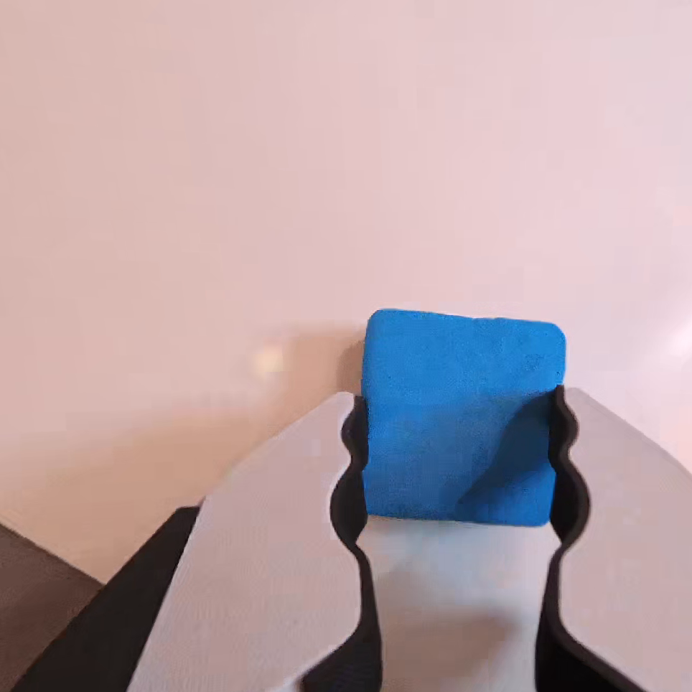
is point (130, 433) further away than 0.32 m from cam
no
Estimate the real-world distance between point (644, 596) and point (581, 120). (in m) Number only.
0.145
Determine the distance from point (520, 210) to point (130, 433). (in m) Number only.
0.125
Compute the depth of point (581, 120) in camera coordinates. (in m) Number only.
0.169
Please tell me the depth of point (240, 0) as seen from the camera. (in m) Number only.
0.193
